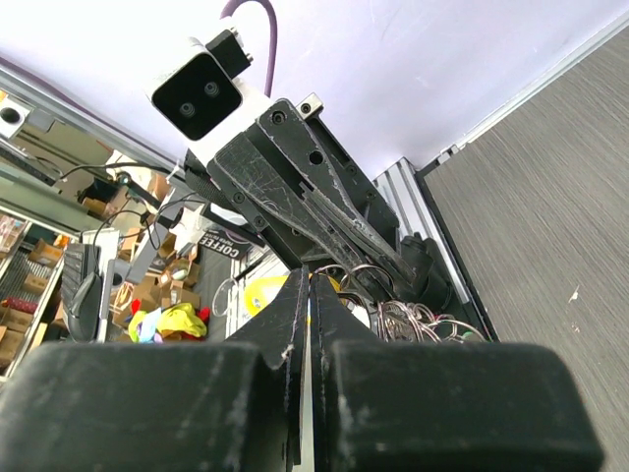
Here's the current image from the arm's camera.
**Question:** From the camera, how far is the surface at (220, 268)?
A: 1.895m
B: 1.211m
C: 2.965m
D: 4.638m
**Answer:** C

**Question:** I need to know: is the surface at (175, 181) over 0.52m from the camera?
A: No
B: Yes
**Answer:** B

**Question:** From where this photo was taken, how far away is the surface at (153, 126)?
A: 1.128m
B: 0.650m
**Answer:** B

